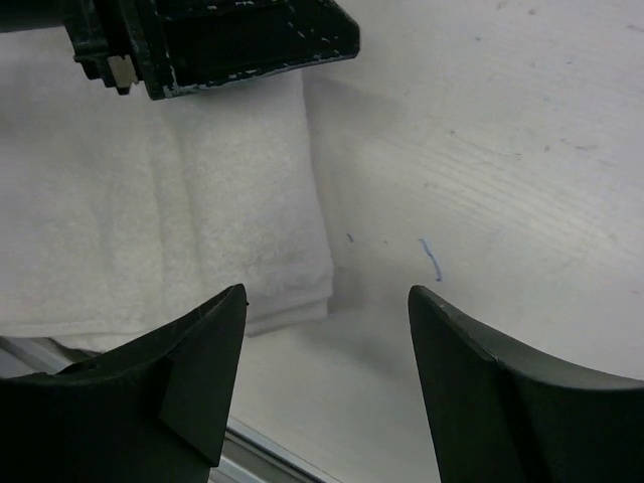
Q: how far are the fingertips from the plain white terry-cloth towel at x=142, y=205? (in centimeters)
About 13.2 centimeters from the plain white terry-cloth towel at x=142, y=205.
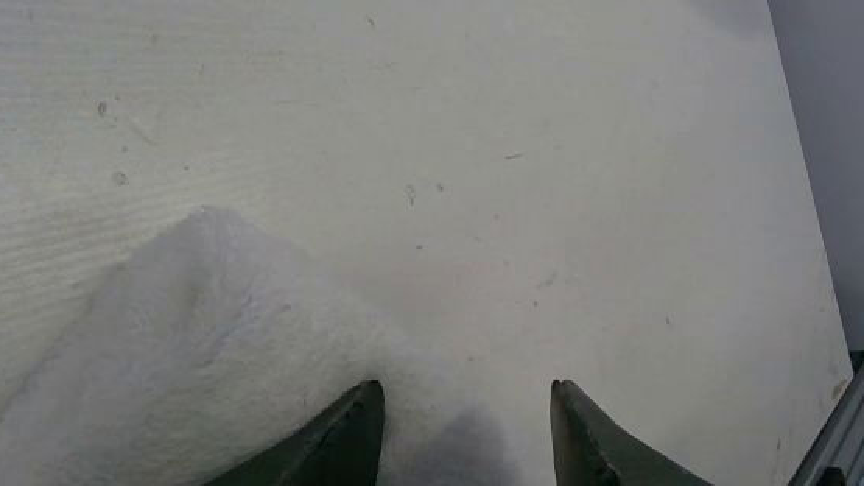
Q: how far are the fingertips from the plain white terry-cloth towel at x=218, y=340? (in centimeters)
About 7.0 centimeters from the plain white terry-cloth towel at x=218, y=340.
